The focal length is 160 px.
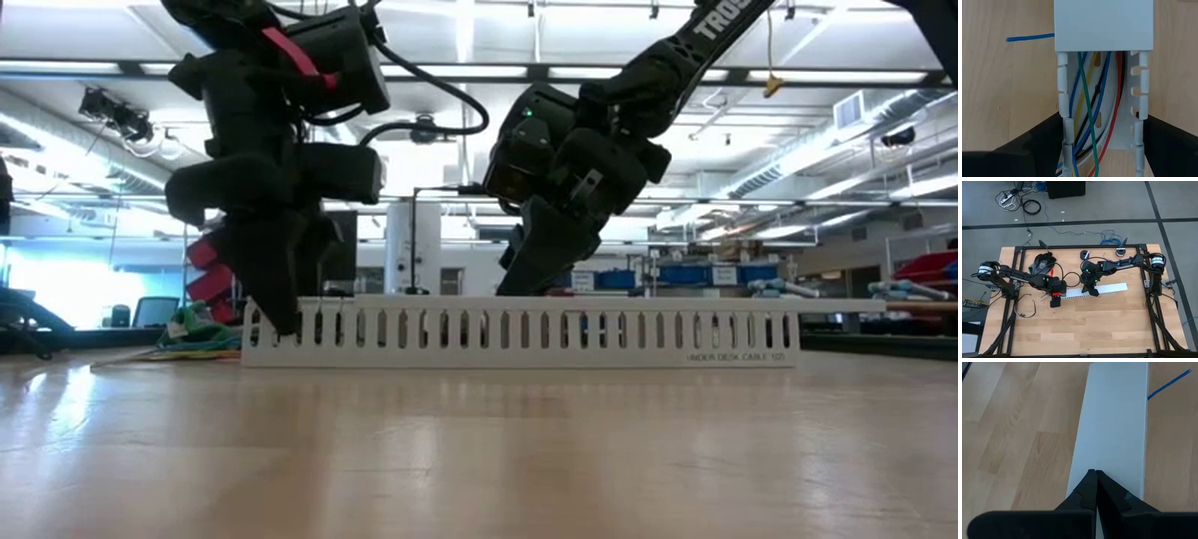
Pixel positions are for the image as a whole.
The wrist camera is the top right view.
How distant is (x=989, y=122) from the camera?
0.134m

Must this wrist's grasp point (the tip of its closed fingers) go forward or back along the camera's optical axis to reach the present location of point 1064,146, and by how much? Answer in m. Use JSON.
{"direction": "back", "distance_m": 0.020}

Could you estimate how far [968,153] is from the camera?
0.117 feet

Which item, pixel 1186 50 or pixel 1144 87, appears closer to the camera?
pixel 1144 87

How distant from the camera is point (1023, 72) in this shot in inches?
5.19

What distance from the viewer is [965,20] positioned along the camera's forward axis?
0.132 metres

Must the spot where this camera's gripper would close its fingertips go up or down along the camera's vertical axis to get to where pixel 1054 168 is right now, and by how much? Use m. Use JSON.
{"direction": "down", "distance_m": 0.021}

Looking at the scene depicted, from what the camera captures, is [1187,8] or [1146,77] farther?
[1187,8]

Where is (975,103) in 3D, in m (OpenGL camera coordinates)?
(-0.086, -0.012, -0.134)

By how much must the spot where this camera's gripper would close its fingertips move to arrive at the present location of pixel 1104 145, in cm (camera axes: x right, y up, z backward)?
(0.5, -2.6, -1.9)

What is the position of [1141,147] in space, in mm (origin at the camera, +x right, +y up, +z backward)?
(36, -35, -92)

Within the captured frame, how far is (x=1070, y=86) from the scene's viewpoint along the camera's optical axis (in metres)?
0.121

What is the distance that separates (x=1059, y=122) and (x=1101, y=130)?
50mm

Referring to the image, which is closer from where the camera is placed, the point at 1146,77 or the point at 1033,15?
the point at 1146,77

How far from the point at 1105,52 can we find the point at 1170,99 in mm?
66

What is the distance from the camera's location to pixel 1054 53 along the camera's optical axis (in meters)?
0.130

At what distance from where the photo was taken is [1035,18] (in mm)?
130

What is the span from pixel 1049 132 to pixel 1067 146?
0.019 metres

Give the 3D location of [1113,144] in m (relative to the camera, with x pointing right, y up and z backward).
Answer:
(0.027, -0.046, -0.128)

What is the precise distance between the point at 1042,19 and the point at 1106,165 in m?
0.131

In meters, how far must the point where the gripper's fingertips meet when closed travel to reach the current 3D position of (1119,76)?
0.035

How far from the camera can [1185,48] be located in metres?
0.126

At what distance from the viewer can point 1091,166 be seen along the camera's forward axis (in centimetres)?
13.1

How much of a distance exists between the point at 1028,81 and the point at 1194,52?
0.453 ft
